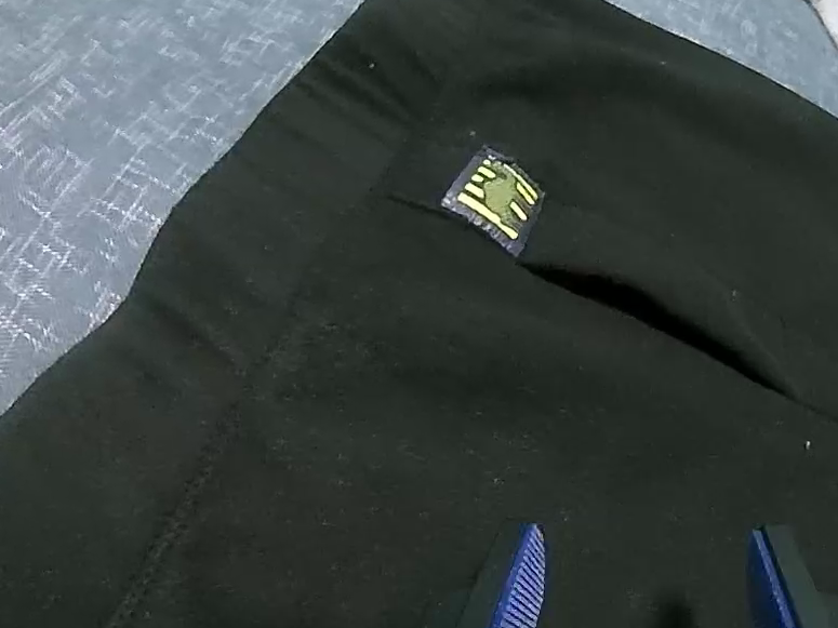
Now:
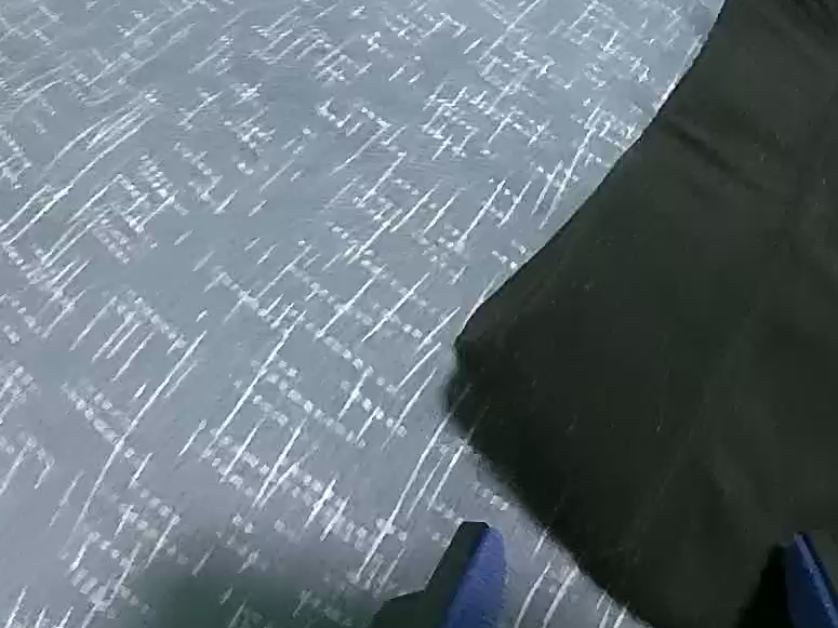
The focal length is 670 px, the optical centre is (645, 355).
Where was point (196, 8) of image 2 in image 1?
out of view
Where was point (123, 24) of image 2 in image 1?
out of view
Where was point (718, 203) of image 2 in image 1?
[161, 394]
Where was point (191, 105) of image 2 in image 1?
out of view
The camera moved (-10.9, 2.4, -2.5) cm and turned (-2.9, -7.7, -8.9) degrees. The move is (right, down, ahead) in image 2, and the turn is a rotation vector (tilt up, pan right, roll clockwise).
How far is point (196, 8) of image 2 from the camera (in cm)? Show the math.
Same point in image 1: out of view, so can't triangulate
Estimated depth ≈ 13.2 cm
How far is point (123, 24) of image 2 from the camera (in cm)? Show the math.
Same point in image 1: out of view, so can't triangulate
Estimated depth ≈ 12.0 cm
